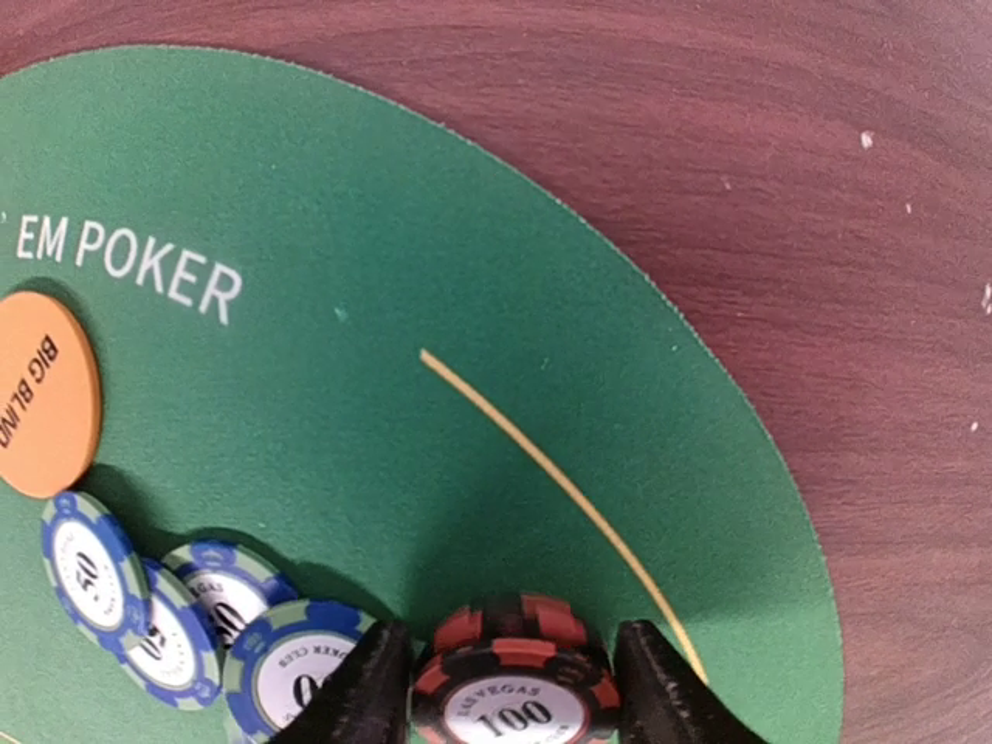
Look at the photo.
Should someone push the orange disc at pixel x=50, y=378 leftward, as the camera sees it, to bring it within the gripper's reach? no
Would the blue disc at pixel x=95, y=569 be left of centre in a horizontally flipped copy of this image? no
Suppose the photo is turned upside down. Does the blue disc at pixel x=95, y=569 end up nearer the bottom than the orange disc at pixel x=50, y=378? no
